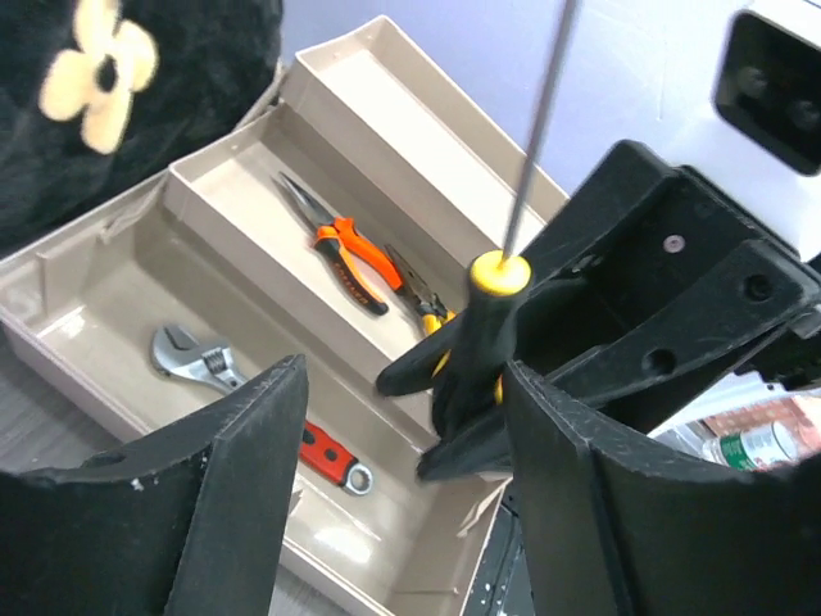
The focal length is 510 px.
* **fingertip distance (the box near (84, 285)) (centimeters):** 41
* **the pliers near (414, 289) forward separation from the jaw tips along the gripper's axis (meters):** 0.24
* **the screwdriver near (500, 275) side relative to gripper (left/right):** right
